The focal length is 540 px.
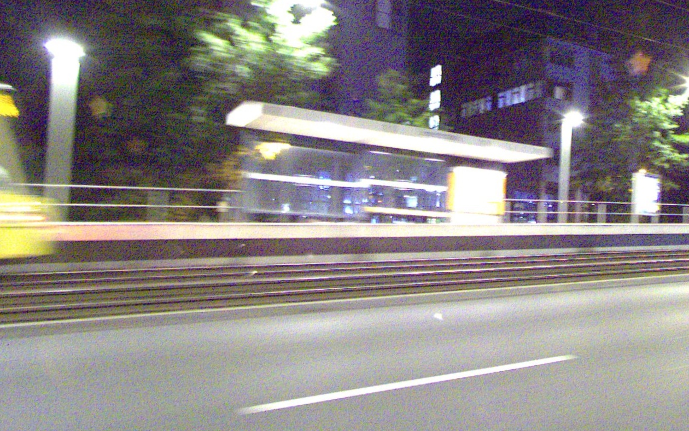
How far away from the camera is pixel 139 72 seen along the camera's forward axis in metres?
24.2

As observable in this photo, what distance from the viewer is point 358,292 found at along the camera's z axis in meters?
8.80

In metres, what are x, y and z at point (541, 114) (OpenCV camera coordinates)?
(20.09, -9.89, 52.81)

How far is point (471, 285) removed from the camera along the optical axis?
8.66m

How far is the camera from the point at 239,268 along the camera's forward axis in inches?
463

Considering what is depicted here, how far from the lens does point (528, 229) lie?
18.5m

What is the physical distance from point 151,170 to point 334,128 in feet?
60.9

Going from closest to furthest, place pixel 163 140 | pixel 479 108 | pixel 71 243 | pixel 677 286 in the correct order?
pixel 677 286
pixel 71 243
pixel 163 140
pixel 479 108

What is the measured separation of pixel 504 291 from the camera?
8560mm

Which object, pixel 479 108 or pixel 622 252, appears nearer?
pixel 622 252

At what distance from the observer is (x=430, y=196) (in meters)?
65.5

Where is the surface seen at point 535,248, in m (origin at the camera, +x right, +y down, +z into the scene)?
(6.92, 1.14, 18.85)

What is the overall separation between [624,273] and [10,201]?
446 inches

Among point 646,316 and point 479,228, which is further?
point 479,228

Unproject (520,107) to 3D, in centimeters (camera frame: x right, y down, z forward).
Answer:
(1878, -1103, 5544)

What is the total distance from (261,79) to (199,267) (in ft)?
41.3

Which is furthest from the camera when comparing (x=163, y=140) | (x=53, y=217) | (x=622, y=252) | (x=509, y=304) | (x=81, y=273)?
(x=163, y=140)

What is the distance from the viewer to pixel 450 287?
8.47 meters

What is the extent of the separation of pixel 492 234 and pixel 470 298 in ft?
35.1

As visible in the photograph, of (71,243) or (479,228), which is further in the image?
(479,228)

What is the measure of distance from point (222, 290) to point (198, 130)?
17.5 m

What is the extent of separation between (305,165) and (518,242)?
110 feet

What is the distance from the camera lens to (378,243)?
53.9ft
